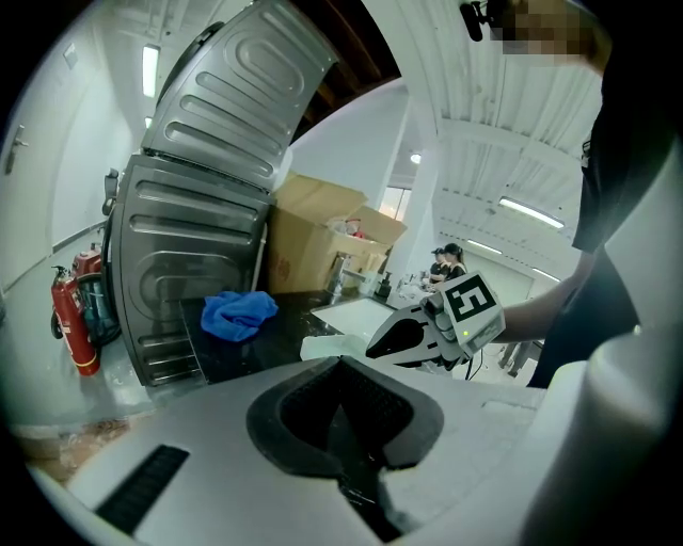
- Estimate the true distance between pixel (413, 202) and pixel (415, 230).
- around 37.5 centimetres
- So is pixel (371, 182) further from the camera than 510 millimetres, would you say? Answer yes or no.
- yes
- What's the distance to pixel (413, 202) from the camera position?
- around 180.1 centimetres
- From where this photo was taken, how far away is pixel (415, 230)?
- around 179.8 centimetres
